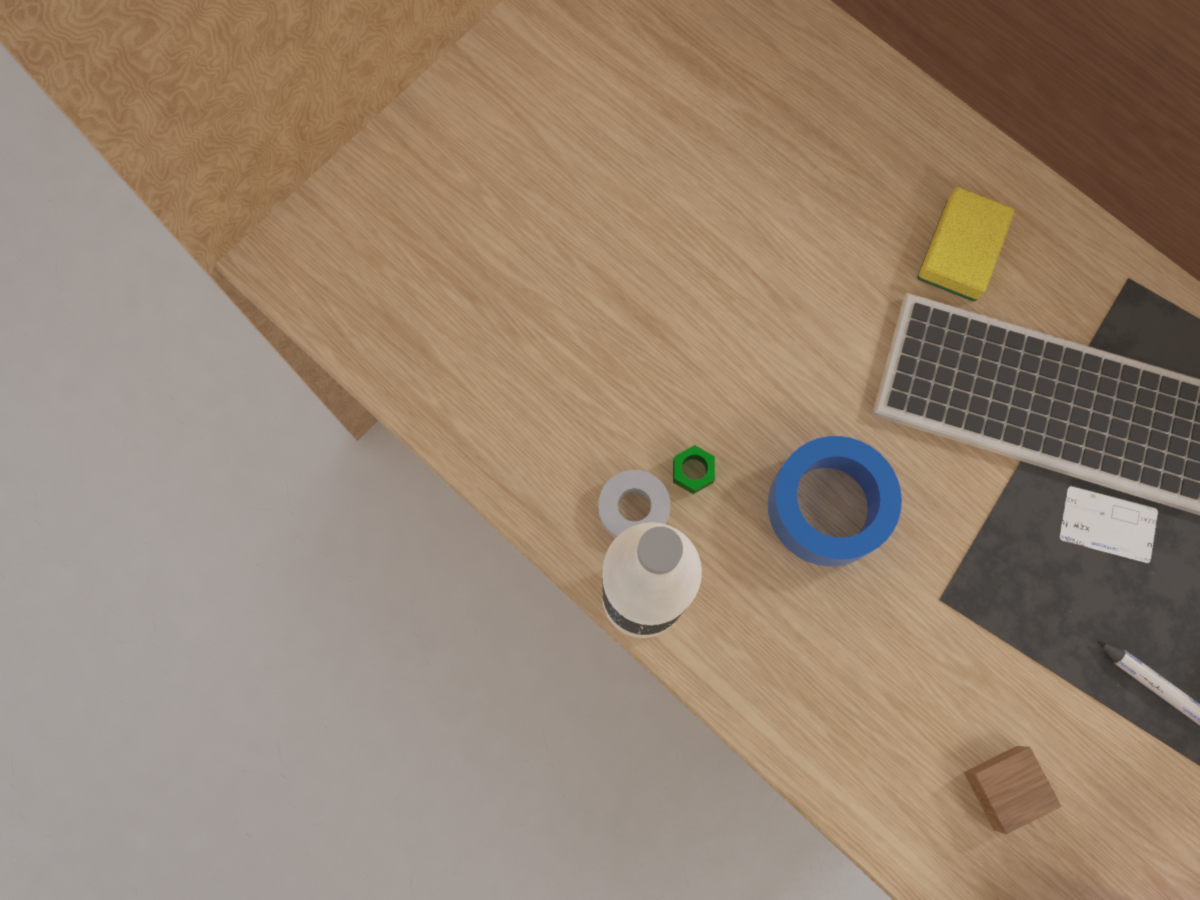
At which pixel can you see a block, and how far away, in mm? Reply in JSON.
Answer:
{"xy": [1012, 789], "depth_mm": 922}

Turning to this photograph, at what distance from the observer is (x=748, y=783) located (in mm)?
1610

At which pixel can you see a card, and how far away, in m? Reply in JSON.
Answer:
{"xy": [1108, 524], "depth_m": 1.007}

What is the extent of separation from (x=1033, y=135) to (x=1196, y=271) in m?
0.28

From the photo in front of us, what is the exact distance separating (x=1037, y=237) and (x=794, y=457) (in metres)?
0.36

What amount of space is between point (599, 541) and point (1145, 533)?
1.702 ft

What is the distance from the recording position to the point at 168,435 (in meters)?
1.74

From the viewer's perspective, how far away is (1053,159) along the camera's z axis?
1.47 m

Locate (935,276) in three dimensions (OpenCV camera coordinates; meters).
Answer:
(0.332, -0.172, 1.048)

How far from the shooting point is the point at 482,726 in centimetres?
163.0

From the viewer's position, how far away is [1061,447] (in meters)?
1.01

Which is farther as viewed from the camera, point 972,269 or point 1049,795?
point 972,269

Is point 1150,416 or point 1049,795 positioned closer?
point 1049,795

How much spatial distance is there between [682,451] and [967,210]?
379 mm

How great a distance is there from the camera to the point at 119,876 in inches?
62.10

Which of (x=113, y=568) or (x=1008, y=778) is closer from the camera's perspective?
(x=1008, y=778)

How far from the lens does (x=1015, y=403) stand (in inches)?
40.12

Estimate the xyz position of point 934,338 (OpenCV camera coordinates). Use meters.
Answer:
(0.327, -0.109, 1.035)

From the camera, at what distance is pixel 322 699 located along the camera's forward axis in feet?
5.38
